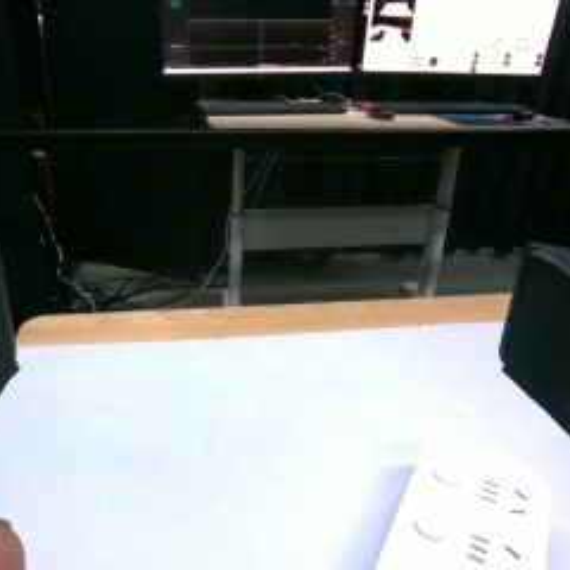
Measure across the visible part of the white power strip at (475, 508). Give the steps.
Physical size ≈ 8.2 cm
Edges: (400, 508), (549, 508)
Size in pixels = 549 - 400 = 149 px
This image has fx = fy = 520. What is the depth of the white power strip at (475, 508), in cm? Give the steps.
Distance = focal length · physical size / size in pixels = 520 · 8.2 / 149 = 28.6 cm
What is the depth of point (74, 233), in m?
2.357
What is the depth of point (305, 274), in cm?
247.6
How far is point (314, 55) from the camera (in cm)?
173.2
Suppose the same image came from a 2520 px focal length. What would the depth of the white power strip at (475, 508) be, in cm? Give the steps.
Distance = focal length · physical size / size in pixels = 2520 · 8.2 / 149 = 138.7 cm
